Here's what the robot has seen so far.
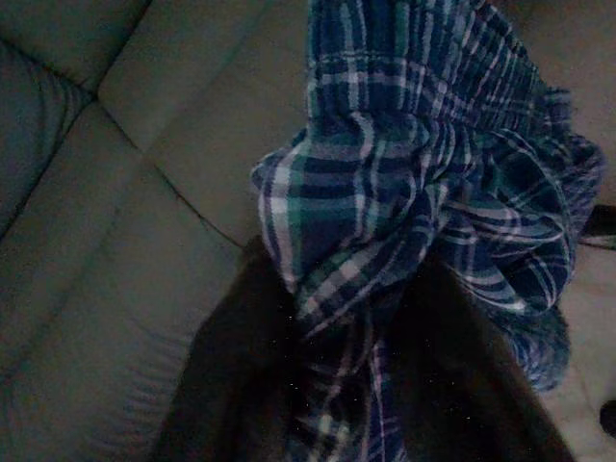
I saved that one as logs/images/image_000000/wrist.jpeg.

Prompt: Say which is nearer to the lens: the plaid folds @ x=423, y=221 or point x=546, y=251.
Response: Checking the plaid folds @ x=423, y=221 against point x=546, y=251, the one with less depth is the plaid folds @ x=423, y=221.

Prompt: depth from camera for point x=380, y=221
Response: By my estimate, point x=380, y=221 is 6.6cm from the camera.

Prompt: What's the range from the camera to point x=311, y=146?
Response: The range from the camera to point x=311, y=146 is 6.7cm.

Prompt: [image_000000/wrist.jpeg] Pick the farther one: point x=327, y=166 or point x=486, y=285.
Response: Comparing point x=486, y=285 and point x=327, y=166, the more distant object is point x=486, y=285.

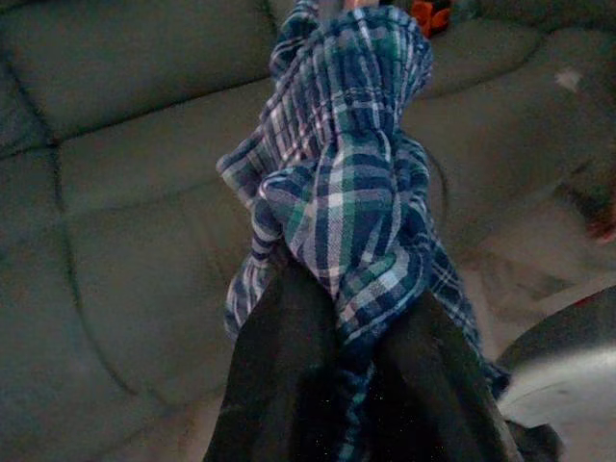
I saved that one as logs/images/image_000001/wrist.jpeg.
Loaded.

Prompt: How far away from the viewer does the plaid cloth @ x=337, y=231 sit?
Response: The plaid cloth @ x=337, y=231 sits 6.6cm from the camera.

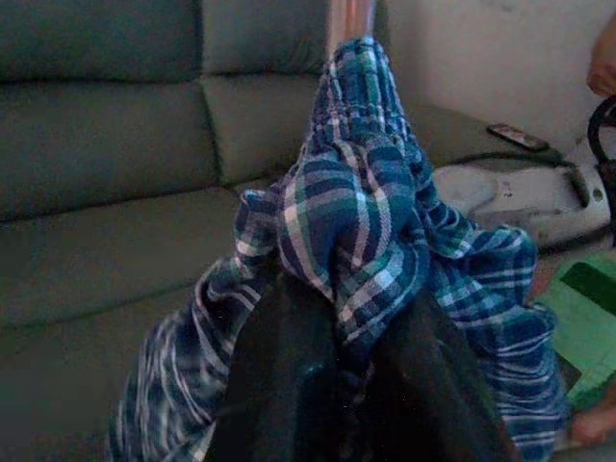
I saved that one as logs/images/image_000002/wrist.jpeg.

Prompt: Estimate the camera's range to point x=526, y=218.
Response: Point x=526, y=218 appears at a camera distance of 23.4cm.

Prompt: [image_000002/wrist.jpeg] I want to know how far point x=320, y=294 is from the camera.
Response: Along the camera's viewing axis, point x=320, y=294 is 6.8cm out.

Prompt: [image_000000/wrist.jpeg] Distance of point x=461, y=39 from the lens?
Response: The z-distance from the camera to point x=461, y=39 is 9.0cm.

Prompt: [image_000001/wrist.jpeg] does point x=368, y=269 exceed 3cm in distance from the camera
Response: Yes.

